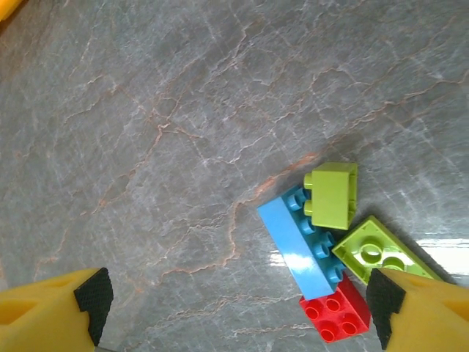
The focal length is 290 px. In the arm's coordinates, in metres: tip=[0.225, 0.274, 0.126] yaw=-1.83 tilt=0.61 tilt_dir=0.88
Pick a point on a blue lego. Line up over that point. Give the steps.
Blue lego: pixel (303, 245)
Where the gripper would land: (314, 211)
Error right in the image ≈ -0.006 m
Error up in the image ≈ -0.021 m
Image right, in the arm's axes = (cos(yaw), sin(yaw)) = (cos(-1.83), sin(-1.83)) = (-0.256, -0.967)
Image up, in the arm's axes = (-sin(yaw), cos(yaw)) = (0.967, -0.256)
Move = error right · image right + error up · image up = -0.006 · (-0.256, -0.967) + (-0.021) · (0.967, -0.256) = (-0.019, 0.011) m
Target = tip + move = (0.225, 0.274) + (-0.019, 0.011) = (0.206, 0.285) m
Distance to move = √((-0.019)² + 0.011²) = 0.022 m
Lined up to begin with (within 0.02 m)? 0.022 ≥ 0.02, so no
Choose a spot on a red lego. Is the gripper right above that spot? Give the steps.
Red lego: pixel (339, 314)
Where the gripper would land: (314, 211)
Error right in the image ≈ 0.015 m
Error up in the image ≈ -0.069 m
Image right, in the arm's axes = (cos(yaw), sin(yaw)) = (cos(-1.83), sin(-1.83)) = (-0.256, -0.967)
Image up, in the arm's axes = (-sin(yaw), cos(yaw)) = (0.967, -0.256)
Move = error right · image right + error up · image up = 0.015 · (-0.256, -0.967) + (-0.069) · (0.967, -0.256) = (-0.071, 0.003) m
Target = tip + move = (0.225, 0.274) + (-0.071, 0.003) = (0.154, 0.277) m
Distance to move = √((-0.071)² + 0.003²) = 0.071 m
Lined up (within 0.02 m)? 0.071 ≥ 0.02, so no
